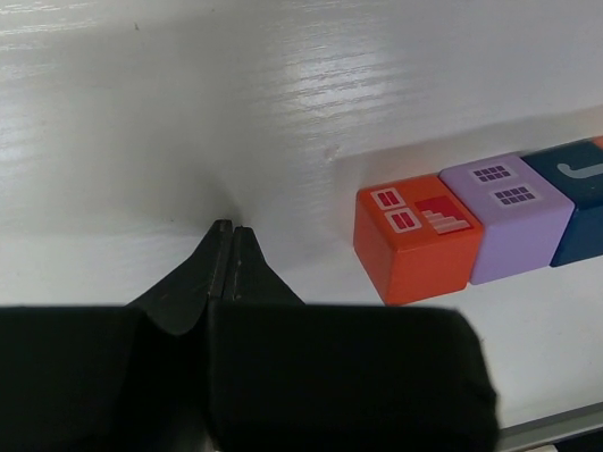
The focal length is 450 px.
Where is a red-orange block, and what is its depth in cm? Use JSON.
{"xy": [418, 239], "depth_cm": 13.2}
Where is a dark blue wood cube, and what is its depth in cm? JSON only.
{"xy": [580, 168], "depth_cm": 14.9}
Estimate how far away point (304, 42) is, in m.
0.12
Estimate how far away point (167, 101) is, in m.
0.12
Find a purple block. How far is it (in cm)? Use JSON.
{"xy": [525, 214], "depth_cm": 13.4}
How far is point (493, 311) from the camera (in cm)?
22.1
